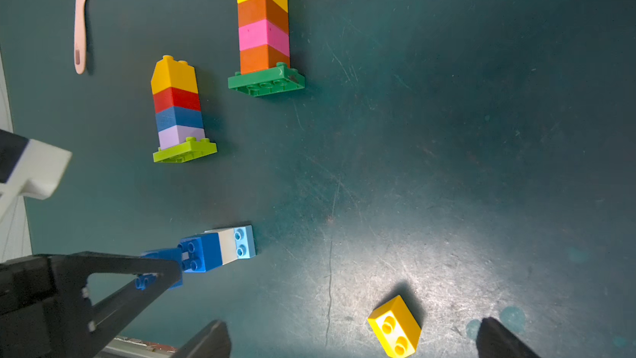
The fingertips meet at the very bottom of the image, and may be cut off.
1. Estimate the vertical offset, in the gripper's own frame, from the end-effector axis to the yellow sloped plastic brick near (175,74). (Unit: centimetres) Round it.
Shift 7 cm up.
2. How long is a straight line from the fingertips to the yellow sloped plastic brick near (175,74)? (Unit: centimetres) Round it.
About 31 cm straight-line.
